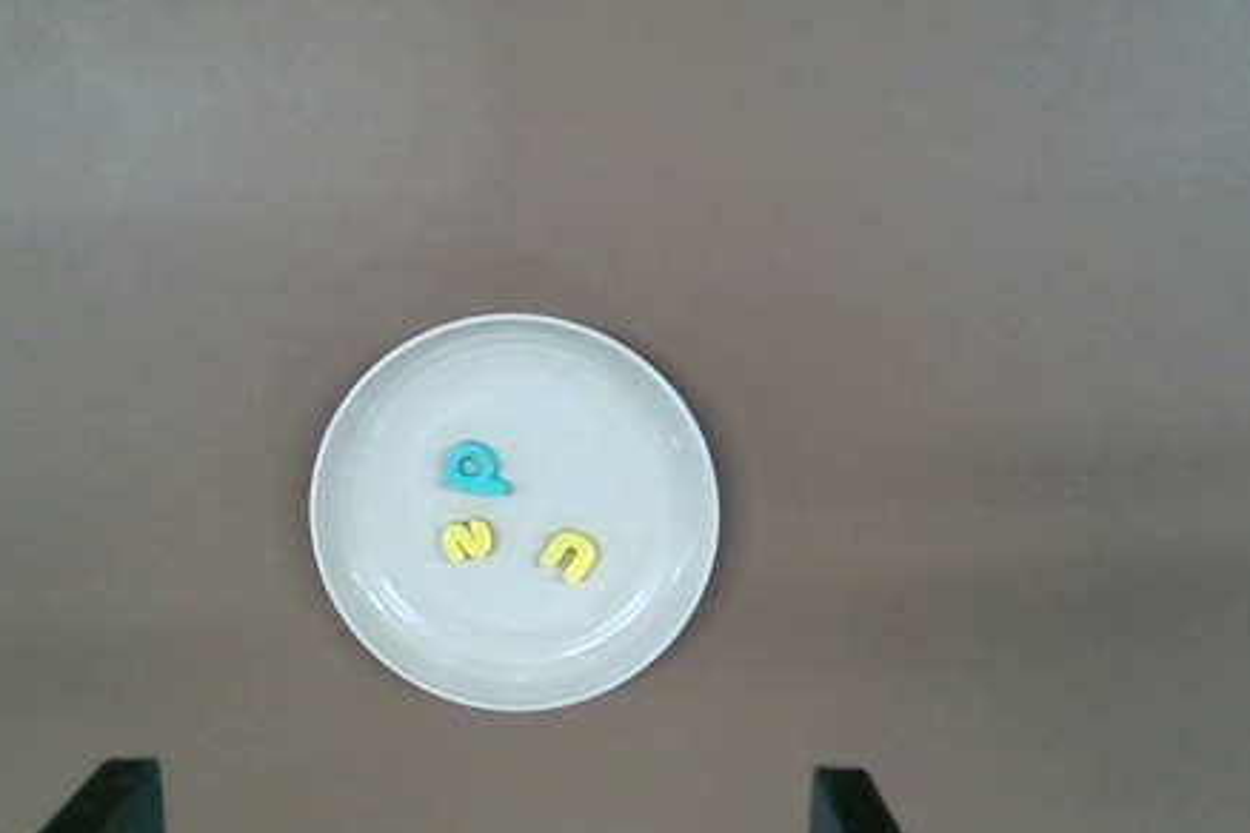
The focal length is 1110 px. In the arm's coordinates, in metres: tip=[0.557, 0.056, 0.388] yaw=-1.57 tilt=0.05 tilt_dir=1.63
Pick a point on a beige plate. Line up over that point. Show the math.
Beige plate: at (383, 591)
Where the gripper would land: (580, 418)
Offset right in the picture ~ -0.100 m
Offset up in the picture ~ -0.087 m
Picture right, in the arm's axes = (cos(yaw), sin(yaw)) = (cos(-1.57), sin(-1.57)) = (0.001, -1.000)
Picture up, in the arm's axes = (-sin(yaw), cos(yaw)) = (1.000, 0.001)
Move = offset right * picture right + offset up * picture up = -0.100 * (0.001, -1.000) + (-0.087) * (1.000, 0.001) = (-0.087, 0.100) m
Goal = tip + move = (0.557, 0.056) + (-0.087, 0.100) = (0.470, 0.156) m
Length of the move = sqrt((-0.087)**2 + 0.100**2) = 0.133 m
Lined up before moving (within 0.02 m)? 0.133 >= 0.02, so no
